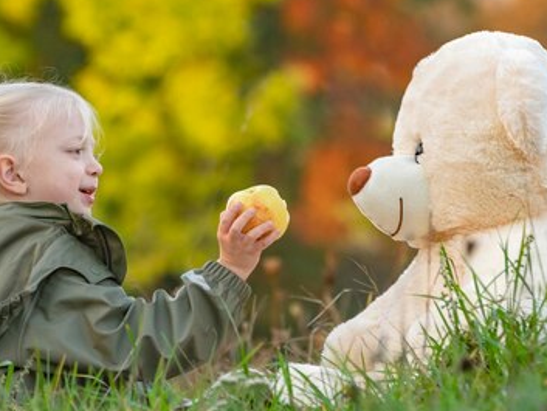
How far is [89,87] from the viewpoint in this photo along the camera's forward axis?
2195 cm

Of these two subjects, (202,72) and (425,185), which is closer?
(425,185)

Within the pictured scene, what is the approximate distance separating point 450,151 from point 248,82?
19.1m

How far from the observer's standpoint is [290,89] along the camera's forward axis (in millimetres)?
21029

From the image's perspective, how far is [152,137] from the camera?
71.6ft

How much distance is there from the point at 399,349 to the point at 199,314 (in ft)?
1.76

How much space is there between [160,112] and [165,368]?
18583 mm

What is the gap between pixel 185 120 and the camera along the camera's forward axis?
21.7m

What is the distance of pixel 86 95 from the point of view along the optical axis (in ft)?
72.9

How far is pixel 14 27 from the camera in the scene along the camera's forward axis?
24.2 metres

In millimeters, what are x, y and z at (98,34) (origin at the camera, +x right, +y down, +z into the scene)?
(-2249, -2189, 22084)

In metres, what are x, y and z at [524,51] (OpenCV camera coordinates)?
(0.61, -0.37, 4.18)

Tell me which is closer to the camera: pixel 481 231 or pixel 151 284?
pixel 481 231

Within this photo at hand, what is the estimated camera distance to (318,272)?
23.1m

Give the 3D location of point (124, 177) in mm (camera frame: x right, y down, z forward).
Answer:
(-1865, -350, 21588)

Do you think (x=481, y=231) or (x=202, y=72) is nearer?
(x=481, y=231)

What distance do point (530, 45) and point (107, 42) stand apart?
18228 millimetres

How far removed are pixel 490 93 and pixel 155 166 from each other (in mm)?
17475

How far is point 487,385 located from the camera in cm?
345

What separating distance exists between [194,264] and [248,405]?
650 inches

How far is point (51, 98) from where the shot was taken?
14.7 ft
